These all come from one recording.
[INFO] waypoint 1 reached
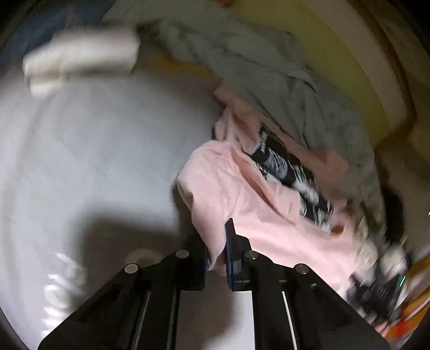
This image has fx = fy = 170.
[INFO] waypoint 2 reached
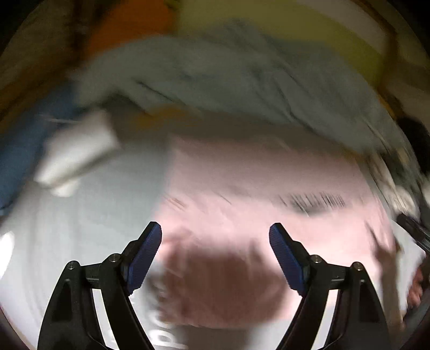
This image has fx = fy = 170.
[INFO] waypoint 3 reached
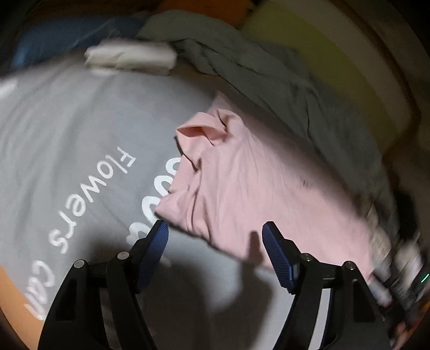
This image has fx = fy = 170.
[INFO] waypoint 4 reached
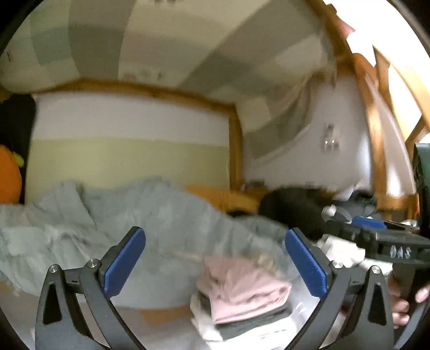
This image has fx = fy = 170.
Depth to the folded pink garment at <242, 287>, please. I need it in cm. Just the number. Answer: 24.1
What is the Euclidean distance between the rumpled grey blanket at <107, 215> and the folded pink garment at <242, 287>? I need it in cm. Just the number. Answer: 62.0
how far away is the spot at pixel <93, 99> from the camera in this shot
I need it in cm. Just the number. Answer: 68.2
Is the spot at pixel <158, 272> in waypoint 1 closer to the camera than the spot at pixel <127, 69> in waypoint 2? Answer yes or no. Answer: Yes.
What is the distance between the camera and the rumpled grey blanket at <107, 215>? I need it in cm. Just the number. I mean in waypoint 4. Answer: 59.3
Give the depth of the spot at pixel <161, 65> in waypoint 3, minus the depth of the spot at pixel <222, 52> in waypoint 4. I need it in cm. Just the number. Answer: -27.0
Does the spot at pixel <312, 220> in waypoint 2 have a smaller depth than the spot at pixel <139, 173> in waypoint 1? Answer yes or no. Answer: No.
